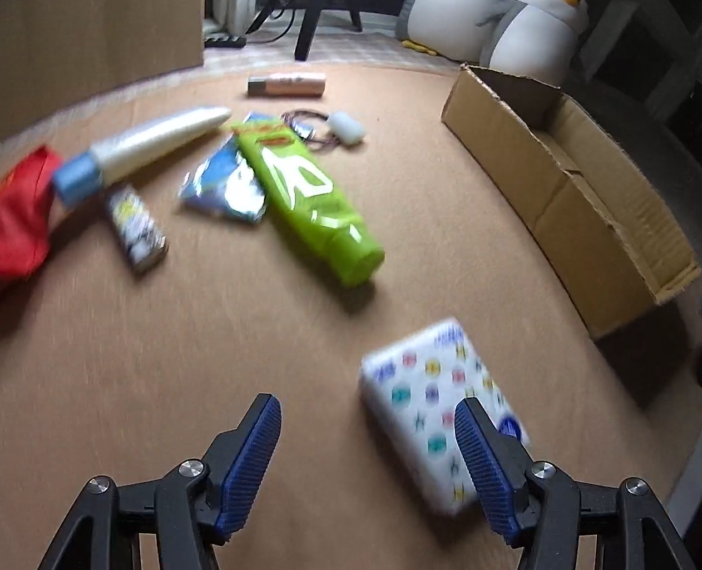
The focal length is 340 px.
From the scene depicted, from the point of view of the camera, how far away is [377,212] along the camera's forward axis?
0.222 metres

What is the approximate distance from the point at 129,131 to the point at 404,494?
272 millimetres

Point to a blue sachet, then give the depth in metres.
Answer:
(224, 184), 0.203 metres

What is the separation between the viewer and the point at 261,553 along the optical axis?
111 millimetres

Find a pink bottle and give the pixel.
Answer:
[286, 84]

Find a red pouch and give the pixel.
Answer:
(4, 233)

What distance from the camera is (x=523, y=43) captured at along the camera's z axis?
12.58 inches

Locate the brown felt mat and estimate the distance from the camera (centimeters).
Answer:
[143, 375], 14.2 centimeters

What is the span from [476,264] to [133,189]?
0.239 meters

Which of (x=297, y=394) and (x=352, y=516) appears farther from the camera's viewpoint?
(x=297, y=394)

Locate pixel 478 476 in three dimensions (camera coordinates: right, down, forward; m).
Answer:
(0.037, 0.056, 0.084)

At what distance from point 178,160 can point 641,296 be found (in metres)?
0.330

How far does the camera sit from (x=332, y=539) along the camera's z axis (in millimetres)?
120

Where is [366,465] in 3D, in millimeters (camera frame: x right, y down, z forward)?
(6, 82, 141)

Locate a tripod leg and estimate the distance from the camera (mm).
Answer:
[310,24], 317 mm

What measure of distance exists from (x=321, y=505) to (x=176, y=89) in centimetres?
36.9

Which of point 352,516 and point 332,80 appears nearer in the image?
point 352,516

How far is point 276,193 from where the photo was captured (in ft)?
0.636

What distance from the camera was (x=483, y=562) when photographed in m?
0.119

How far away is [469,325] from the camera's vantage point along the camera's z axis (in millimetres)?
190

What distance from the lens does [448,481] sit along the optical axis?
0.383ft

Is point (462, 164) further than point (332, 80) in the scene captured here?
No

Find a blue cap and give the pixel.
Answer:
(78, 179)
